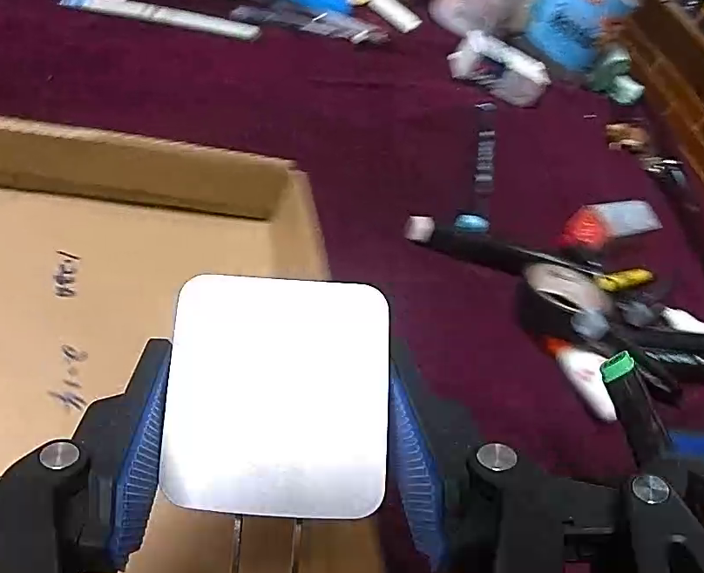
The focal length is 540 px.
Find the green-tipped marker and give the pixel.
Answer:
(627,383)

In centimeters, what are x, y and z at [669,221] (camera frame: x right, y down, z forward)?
(33.1, -5.5, 48.1)

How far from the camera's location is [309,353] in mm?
104

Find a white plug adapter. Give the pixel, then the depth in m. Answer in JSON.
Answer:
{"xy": [280, 395], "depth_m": 0.100}

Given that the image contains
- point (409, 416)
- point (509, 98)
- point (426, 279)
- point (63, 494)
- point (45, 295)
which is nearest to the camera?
point (63, 494)

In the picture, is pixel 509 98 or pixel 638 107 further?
pixel 638 107

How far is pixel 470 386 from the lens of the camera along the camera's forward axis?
0.878 feet

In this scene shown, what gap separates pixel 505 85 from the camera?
0.446 metres

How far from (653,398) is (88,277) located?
0.352 m

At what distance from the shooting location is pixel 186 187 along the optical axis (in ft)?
0.770

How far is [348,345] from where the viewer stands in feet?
0.348

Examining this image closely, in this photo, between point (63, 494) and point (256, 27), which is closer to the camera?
point (63, 494)

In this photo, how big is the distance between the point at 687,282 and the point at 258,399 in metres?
0.472

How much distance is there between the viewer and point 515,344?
0.976 ft

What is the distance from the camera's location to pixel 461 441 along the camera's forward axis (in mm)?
86

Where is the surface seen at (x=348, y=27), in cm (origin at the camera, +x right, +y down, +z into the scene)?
(0.2, -20.8, 39.8)

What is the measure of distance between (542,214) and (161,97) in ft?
0.914

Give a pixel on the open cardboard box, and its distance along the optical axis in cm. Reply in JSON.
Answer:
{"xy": [76, 157], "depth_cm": 20.7}

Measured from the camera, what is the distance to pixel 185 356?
0.100 metres

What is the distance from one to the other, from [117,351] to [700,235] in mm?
558
